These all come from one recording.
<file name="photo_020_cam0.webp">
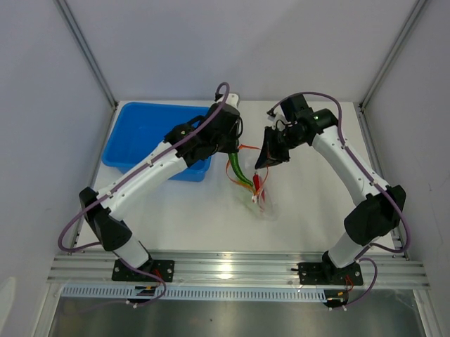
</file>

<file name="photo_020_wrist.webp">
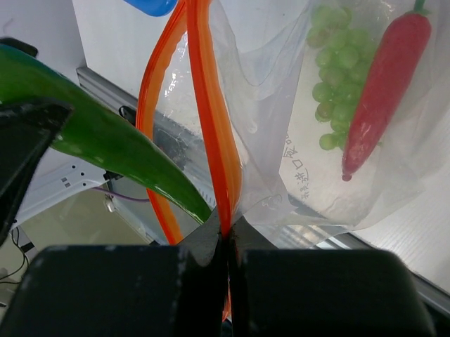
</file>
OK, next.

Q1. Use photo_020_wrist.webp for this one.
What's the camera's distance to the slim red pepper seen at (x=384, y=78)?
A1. It's roughly 244 mm from the lens.

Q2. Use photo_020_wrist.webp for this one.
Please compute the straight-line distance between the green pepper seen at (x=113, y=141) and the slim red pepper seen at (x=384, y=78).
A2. Just about 235 mm.

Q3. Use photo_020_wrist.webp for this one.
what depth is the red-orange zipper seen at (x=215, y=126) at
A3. 107 mm, roughly.

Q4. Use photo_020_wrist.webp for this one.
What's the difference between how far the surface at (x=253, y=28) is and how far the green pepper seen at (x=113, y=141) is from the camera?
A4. Something like 207 mm.

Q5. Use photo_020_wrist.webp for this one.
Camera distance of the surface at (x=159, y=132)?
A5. It's roughly 594 mm from the lens.

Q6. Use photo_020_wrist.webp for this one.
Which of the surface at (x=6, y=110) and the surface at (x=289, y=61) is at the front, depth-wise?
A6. The surface at (x=6, y=110) is the nearer one.

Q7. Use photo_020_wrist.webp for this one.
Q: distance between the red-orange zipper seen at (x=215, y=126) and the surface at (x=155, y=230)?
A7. My estimate is 847 mm.

